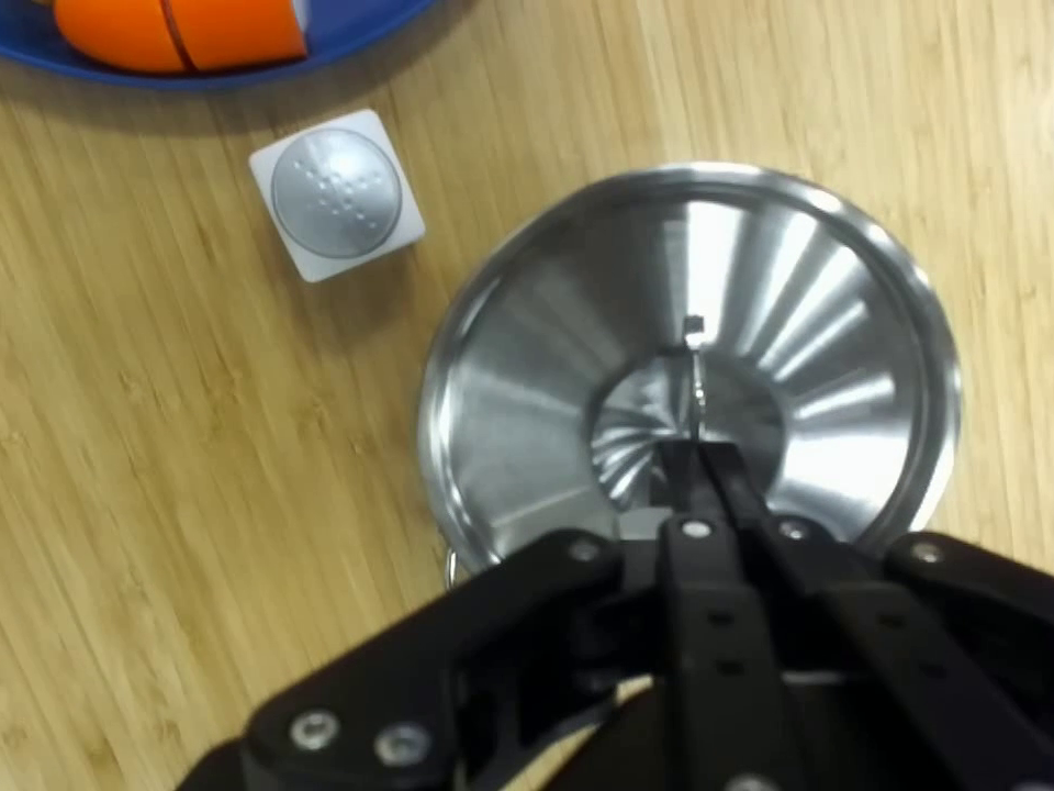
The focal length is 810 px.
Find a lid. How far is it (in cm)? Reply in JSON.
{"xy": [537, 374], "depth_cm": 17.8}
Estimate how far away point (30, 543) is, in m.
0.27
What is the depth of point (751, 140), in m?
0.27
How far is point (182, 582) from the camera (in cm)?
28.0
